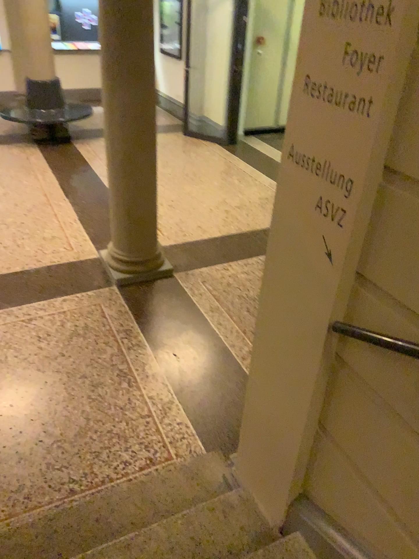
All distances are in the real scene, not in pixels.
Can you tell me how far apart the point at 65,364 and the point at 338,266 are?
2.36m

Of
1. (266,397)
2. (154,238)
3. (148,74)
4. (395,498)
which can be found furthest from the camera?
(154,238)

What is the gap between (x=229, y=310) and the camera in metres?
3.73

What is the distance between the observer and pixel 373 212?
3.87ft

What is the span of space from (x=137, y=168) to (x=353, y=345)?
2713 millimetres

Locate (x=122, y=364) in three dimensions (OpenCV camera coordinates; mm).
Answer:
(-588, 620, 3158)

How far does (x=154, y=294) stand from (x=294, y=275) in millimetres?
2530

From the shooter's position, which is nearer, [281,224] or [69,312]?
[281,224]

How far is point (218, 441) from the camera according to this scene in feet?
8.71

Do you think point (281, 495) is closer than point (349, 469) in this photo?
No

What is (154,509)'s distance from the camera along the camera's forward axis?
2.13m

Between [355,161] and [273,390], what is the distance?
0.94m

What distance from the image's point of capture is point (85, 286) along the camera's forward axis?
3.90 meters

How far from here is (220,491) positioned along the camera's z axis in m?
2.14

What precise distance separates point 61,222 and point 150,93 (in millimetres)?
1882

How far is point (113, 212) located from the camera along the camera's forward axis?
3.88 meters

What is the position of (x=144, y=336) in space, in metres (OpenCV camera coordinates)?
(-0.48, 0.46, 3.42)

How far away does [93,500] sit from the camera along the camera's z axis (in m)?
2.24

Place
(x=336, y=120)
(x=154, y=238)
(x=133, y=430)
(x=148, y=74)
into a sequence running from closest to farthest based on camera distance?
(x=336, y=120) < (x=133, y=430) < (x=148, y=74) < (x=154, y=238)

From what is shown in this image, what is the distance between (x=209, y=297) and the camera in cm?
390

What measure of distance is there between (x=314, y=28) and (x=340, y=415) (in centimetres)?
113

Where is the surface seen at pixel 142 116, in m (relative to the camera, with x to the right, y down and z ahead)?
(-0.49, -1.16, 3.43)

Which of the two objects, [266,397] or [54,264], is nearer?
[266,397]
